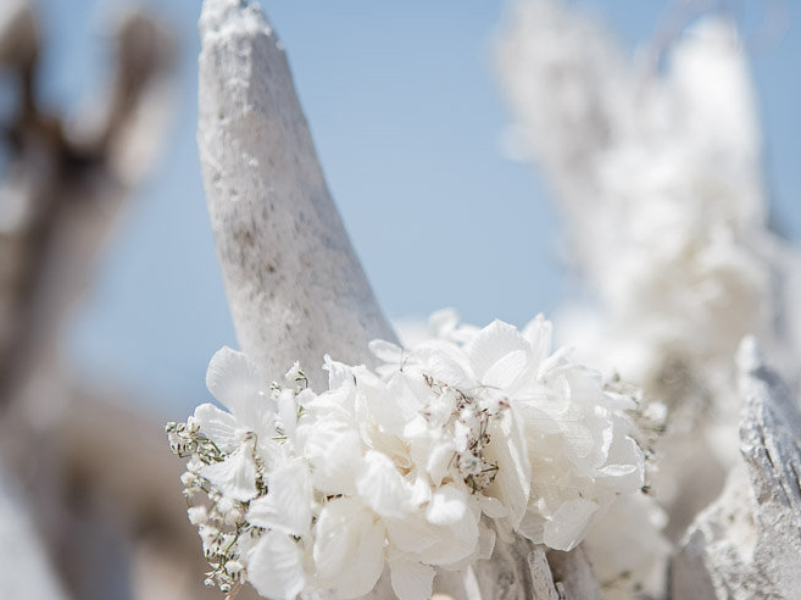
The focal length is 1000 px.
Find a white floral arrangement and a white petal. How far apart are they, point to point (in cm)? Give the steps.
White floral arrangement: at (405, 460), depth ≈ 29.5 cm
White petal: at (349, 548), depth ≈ 28.7 cm
Gap in the image plane ≈ 2.9 cm
Depth gap = 29.5 − 28.7 = 0.8 cm
Total distance = √(gap in the image plane² + depth gap²) = √(2.9² + 0.8²) = 3.0 cm
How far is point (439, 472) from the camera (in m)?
0.283
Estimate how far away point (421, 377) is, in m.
0.292
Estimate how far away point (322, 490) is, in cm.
28.6
